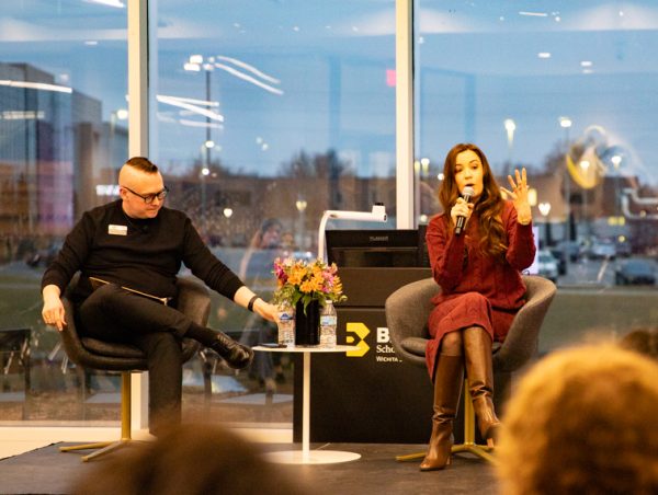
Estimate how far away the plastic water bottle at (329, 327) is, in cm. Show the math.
Endpoints: (329, 299), (328, 348)
Actual size ≈ 21.0 cm
Size in the image = √((329 - 328)² + (348 - 299)²) = 49 px
Focal length ≈ 1680 px
Distance from the camera = focal length × actual size / size in the image = 1680 × 21.0 / 49 = 720.0 cm
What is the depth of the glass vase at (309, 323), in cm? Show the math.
Endpoints: (312, 300), (309, 345)
Actual size ≈ 19.5 cm
Size in the image = √((312 - 309)² + (345 - 300)²) = 45 px
Distance from the camera = focal length × actual size / size in the image = 1680 × 19.5 / 45 = 728.0 cm
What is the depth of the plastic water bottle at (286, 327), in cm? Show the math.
Endpoints: (286, 303), (286, 347)
Actual size ≈ 19.1 cm
Size in the image = 347 - 303 = 44 px
Distance from the camera = focal length × actual size / size in the image = 1680 × 19.1 / 44 = 729.3 cm
